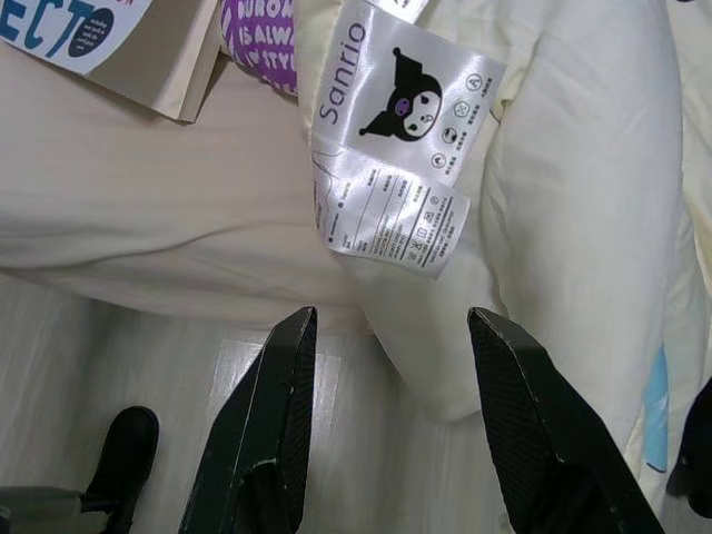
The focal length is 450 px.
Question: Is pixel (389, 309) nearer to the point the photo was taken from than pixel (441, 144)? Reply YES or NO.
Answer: NO

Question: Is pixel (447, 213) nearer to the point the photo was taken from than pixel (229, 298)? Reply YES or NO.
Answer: YES

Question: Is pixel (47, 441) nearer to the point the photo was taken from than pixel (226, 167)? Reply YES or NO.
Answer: NO

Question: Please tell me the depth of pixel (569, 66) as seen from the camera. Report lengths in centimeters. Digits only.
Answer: 19.4

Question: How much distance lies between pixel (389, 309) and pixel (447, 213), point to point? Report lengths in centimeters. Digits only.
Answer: 7.6

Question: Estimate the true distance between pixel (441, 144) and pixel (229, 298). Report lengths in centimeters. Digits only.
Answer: 24.4

